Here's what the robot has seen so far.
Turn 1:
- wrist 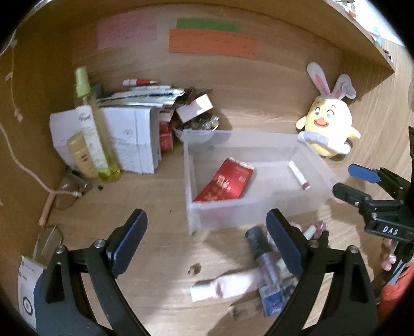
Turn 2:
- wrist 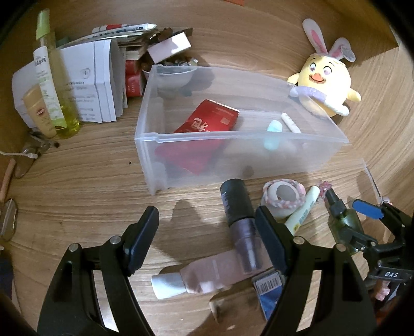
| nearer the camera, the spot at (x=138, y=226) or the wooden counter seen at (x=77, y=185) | the spot at (x=138, y=226) |
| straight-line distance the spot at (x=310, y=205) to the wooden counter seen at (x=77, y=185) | 273 mm |
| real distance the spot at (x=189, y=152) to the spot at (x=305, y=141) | 114 mm |
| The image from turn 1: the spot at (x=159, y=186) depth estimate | 276 mm |
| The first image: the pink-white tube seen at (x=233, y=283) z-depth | 151 mm |
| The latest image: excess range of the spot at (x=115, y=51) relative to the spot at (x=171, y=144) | 43 mm |
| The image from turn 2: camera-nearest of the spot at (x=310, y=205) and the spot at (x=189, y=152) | the spot at (x=189, y=152) |
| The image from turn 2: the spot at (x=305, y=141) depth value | 135 mm |
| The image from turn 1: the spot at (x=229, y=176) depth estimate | 269 mm |
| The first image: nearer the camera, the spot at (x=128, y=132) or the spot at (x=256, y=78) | the spot at (x=128, y=132) |
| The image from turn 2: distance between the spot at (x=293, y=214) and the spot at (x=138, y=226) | 143 mm |
